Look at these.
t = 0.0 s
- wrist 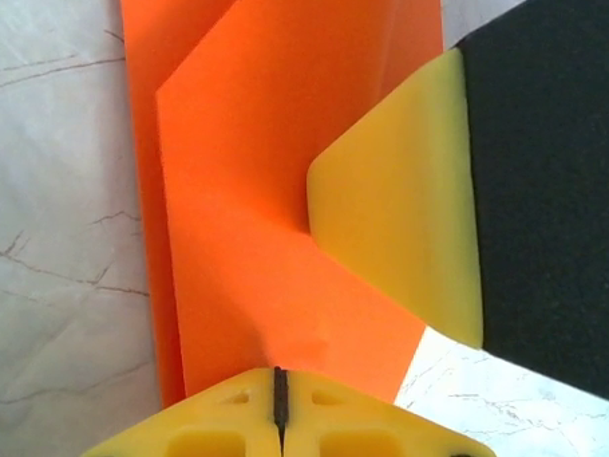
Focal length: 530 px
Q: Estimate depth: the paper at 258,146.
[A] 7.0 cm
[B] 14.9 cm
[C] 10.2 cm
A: C
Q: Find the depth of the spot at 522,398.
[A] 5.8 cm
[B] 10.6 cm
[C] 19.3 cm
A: C
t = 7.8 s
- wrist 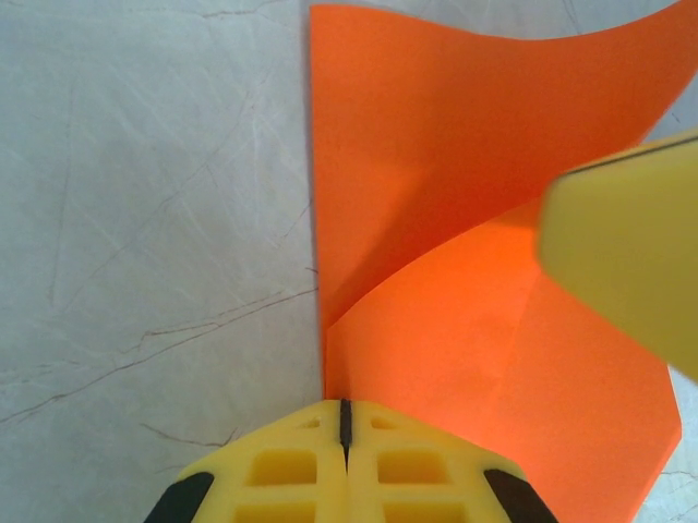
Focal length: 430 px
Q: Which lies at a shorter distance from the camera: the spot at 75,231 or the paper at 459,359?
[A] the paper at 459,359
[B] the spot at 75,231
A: B
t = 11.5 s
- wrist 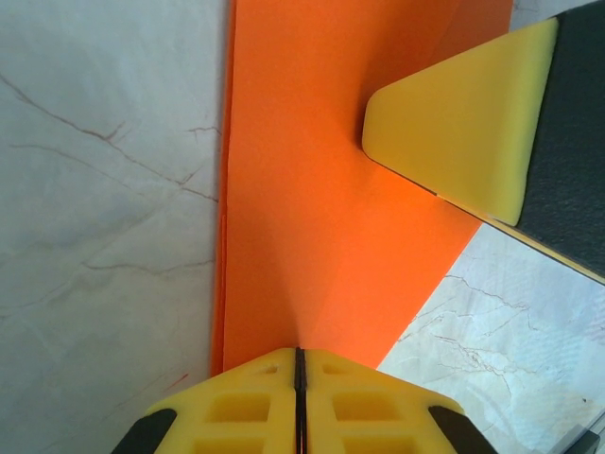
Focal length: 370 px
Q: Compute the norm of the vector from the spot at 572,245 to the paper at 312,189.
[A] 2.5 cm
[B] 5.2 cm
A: B
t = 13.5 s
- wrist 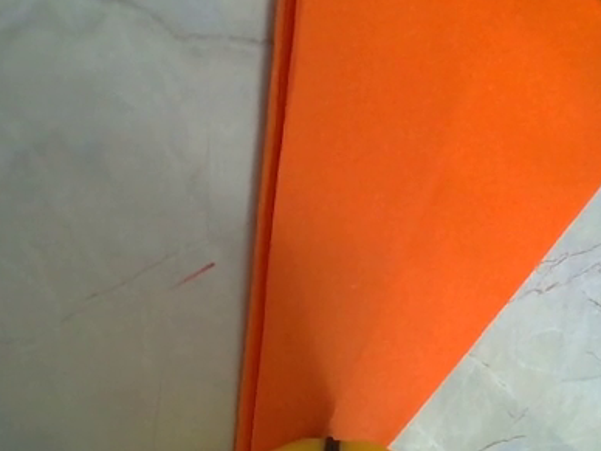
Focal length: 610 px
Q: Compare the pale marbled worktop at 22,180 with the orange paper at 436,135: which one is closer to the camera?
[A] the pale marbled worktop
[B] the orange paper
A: A
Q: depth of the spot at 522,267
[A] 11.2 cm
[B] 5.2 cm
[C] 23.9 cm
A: A
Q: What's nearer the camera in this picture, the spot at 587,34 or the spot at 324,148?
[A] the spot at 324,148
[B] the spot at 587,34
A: A
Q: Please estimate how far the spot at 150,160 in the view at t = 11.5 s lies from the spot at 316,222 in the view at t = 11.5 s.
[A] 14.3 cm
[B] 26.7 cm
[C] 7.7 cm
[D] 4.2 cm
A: D
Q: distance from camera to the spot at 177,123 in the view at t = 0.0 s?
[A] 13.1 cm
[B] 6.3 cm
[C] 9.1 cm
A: C
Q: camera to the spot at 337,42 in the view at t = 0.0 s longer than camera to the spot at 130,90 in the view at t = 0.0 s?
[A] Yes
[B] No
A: A
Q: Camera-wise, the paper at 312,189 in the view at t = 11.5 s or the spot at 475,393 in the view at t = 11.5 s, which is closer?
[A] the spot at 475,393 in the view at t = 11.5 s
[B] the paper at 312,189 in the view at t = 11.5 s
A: B
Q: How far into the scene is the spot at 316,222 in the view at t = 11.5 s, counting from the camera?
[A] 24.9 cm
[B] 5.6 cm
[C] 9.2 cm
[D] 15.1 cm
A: C
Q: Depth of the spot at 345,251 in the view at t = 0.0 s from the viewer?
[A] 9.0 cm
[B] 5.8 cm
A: A
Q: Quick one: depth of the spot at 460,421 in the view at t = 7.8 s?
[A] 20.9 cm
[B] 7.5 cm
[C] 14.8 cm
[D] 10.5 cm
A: D
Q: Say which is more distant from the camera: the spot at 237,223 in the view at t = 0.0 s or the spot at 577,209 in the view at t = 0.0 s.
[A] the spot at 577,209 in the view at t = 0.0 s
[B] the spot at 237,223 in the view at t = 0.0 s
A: B
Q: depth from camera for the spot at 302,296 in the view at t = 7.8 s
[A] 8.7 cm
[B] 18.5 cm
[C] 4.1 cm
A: A
